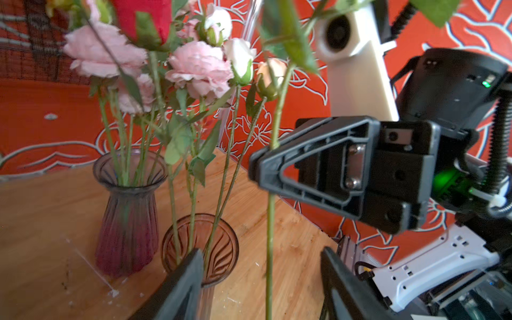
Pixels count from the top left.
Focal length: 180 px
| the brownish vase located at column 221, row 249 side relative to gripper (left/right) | left |
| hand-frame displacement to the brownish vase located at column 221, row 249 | left: 2.2 inches, then down: 5.8 inches, then forward: 4.5 inches |
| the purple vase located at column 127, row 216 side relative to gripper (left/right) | left |
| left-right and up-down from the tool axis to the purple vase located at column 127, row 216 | left: 8.6 inches, then down: 5.2 inches |
